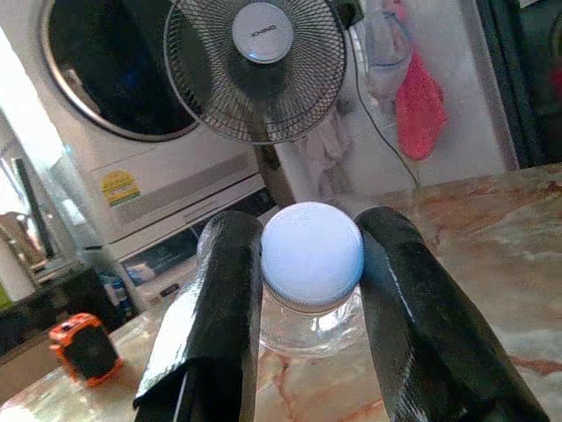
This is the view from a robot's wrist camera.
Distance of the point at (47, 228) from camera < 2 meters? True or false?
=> true
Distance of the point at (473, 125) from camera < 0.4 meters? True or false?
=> false
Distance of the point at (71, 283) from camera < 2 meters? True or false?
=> true
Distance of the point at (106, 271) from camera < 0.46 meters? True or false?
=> false
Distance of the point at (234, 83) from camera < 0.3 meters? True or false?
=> false
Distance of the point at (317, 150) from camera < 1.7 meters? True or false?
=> true
